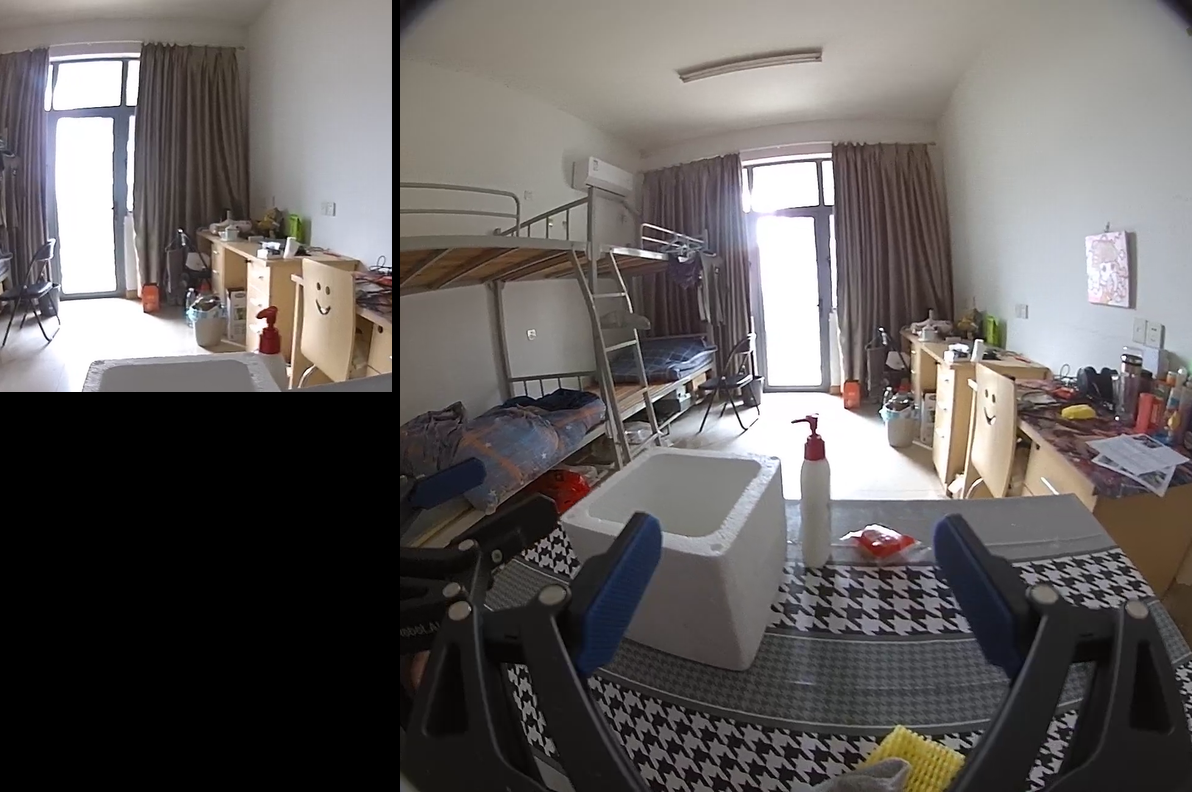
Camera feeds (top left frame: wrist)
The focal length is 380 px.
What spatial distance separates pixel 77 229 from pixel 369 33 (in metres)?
3.21

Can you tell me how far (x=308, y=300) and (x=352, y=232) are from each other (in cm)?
86.9

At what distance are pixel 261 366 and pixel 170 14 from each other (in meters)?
4.09

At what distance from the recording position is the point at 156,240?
3.77 m

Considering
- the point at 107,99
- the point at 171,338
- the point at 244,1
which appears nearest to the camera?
the point at 171,338

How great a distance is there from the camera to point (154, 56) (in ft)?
12.60

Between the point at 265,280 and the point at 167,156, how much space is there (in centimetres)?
219.1

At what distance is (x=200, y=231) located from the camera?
3.53 m

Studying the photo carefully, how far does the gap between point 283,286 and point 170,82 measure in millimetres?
2714

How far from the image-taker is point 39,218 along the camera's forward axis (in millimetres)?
3548

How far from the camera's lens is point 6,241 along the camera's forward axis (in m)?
3.32

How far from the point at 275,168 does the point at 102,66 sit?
2198 millimetres

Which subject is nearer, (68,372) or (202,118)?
(68,372)

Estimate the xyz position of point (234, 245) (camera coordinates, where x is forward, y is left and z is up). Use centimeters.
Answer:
(258.0, -26.8, -34.4)

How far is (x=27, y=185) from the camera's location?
11.554 ft

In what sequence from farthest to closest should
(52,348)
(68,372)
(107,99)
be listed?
(107,99) → (52,348) → (68,372)

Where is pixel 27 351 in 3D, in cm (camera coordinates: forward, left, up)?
(240.5, 127.9, -105.9)

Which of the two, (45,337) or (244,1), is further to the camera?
(244,1)

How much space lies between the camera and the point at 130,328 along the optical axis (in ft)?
9.48

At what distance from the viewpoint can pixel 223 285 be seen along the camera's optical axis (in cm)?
275.8

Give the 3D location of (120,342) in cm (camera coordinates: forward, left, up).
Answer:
(259.9, 58.3, -106.0)

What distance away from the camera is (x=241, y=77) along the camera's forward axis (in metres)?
4.03

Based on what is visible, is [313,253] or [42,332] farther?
[42,332]
